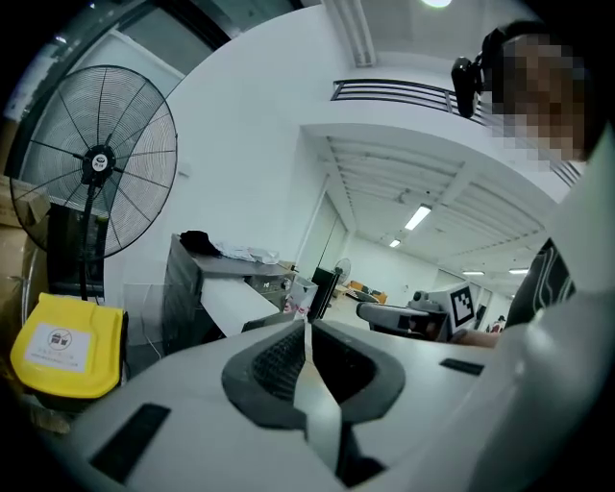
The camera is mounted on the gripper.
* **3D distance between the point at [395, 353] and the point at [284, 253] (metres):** 2.27
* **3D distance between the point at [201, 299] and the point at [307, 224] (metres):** 2.33
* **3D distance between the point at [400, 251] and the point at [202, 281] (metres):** 6.46
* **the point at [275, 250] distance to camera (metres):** 2.04
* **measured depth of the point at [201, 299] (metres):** 0.41
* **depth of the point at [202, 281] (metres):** 0.41
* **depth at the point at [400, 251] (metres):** 5.36
